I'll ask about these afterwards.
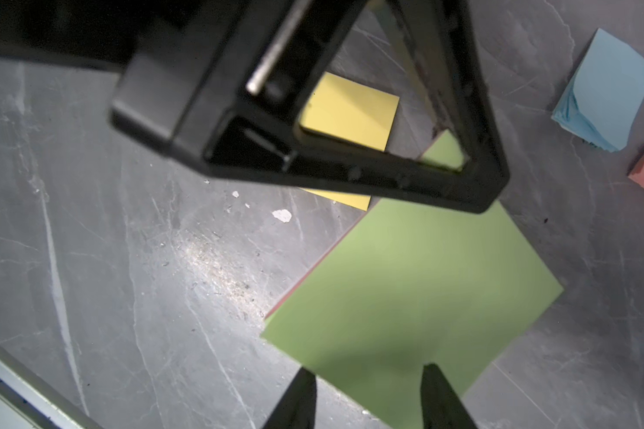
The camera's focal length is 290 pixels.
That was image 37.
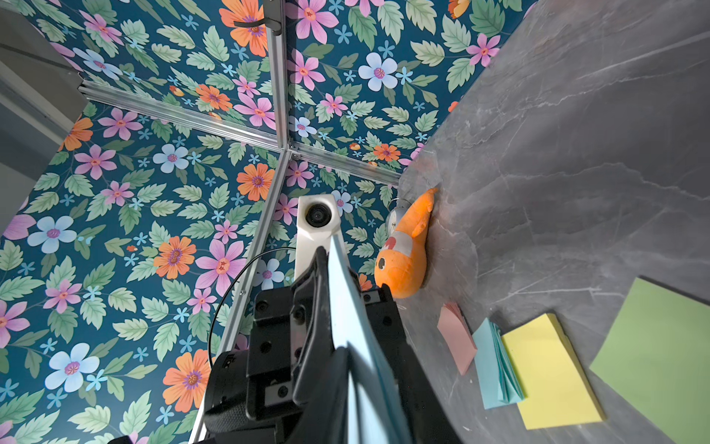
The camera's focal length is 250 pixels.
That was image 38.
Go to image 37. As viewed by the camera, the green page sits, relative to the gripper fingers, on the right.
